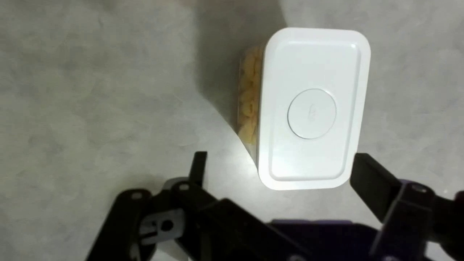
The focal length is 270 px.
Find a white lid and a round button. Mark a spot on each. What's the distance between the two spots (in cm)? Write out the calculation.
White lid: at (316, 58), depth ≈ 24.7 cm
Round button: at (313, 108), depth ≈ 25.9 cm
Difference in the image plane ≈ 4.5 cm
Depth difference = 25.9 − 24.7 = 1.2 cm
Distance = √(difference in the image plane² + depth difference²) = √(4.5² + 1.2²) = 4.7 cm
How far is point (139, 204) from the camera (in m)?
0.10
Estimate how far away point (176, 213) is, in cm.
11.1
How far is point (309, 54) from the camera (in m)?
0.24
